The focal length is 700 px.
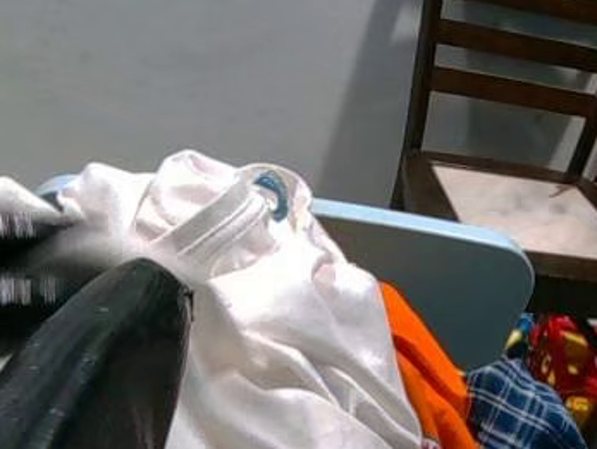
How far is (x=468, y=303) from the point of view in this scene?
1.735ft

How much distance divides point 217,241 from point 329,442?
0.337 feet

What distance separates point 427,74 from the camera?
114.7 cm

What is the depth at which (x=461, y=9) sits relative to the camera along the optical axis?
118.9 cm

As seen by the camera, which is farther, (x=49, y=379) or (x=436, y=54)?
(x=436, y=54)

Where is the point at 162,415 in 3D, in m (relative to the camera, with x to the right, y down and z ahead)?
(-0.018, 0.026, 0.093)

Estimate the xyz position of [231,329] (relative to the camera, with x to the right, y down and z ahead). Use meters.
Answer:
(-0.026, 0.041, 0.272)

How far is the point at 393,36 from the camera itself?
1.214 m

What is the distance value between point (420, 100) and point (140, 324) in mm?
1121

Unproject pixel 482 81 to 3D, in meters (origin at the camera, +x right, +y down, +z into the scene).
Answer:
(0.309, -0.238, 1.170)

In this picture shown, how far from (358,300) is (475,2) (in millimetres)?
983

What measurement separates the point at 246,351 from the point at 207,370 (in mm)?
20

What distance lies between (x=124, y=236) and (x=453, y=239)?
0.264 m

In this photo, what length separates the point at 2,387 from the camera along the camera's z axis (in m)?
0.068

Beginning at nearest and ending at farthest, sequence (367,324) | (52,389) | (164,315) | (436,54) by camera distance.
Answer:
1. (52,389)
2. (164,315)
3. (367,324)
4. (436,54)

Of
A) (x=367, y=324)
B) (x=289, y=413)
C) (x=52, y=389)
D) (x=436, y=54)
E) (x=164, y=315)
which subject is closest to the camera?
(x=52, y=389)

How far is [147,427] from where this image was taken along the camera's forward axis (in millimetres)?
86

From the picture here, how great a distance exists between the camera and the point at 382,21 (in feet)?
3.942

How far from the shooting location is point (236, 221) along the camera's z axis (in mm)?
322

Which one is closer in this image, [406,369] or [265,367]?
[265,367]

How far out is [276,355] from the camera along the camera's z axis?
0.273m

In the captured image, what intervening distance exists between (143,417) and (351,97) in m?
1.206

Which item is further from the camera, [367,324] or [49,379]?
[367,324]
